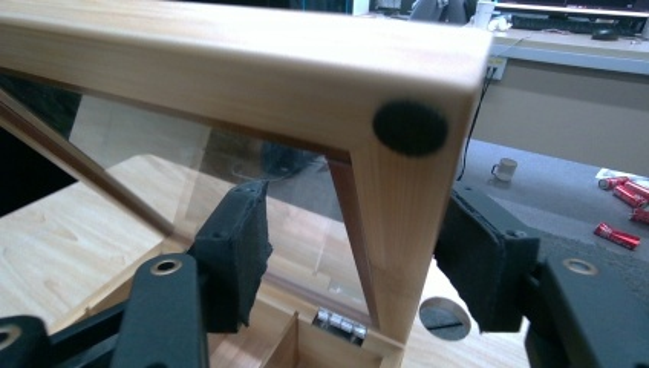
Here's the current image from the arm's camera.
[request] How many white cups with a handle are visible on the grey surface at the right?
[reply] There is one such cup.
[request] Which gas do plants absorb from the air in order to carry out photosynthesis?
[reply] Carbon dioxide
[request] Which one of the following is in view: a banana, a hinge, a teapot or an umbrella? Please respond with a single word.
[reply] Hinge
[request] Is the small hinge located at (342,324) located more distant from the camera compared to point (567,138)? Reply YES or NO.
[reply] NO
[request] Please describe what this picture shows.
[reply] A dark two-fingered gripper is positioned around the edge of the raised, wood-framed transparent lid of a wooden box with compartments, with a desk and some red items in the background.
